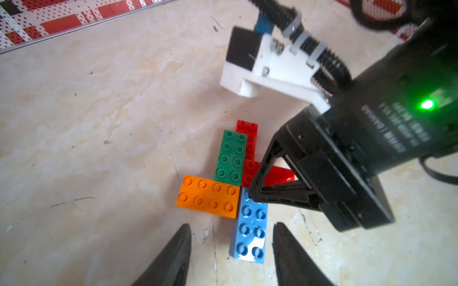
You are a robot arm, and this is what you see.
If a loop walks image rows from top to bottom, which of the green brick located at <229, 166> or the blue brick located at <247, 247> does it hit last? the blue brick
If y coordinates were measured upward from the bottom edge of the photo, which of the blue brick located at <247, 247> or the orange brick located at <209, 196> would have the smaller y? the blue brick
